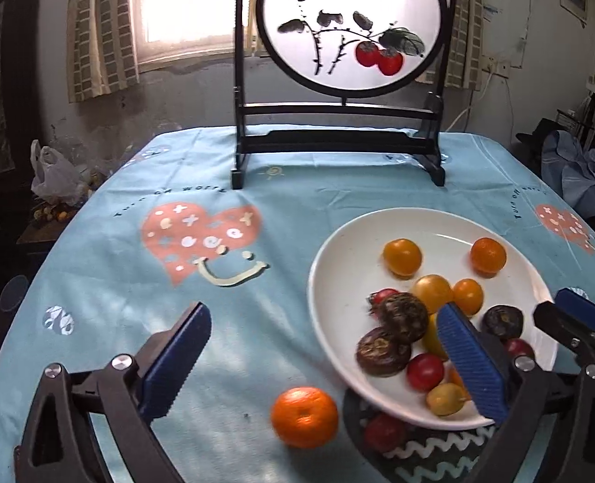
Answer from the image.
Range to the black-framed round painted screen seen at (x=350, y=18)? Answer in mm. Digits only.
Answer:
330
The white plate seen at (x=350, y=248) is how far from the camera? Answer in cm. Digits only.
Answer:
29.3
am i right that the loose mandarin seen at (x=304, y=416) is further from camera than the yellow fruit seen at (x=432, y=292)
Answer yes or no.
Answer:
No
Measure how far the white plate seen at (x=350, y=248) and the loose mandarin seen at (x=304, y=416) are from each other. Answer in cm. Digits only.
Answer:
18.0
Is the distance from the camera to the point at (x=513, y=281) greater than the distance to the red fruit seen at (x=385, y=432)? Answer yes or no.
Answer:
Yes
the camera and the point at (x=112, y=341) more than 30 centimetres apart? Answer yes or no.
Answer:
No
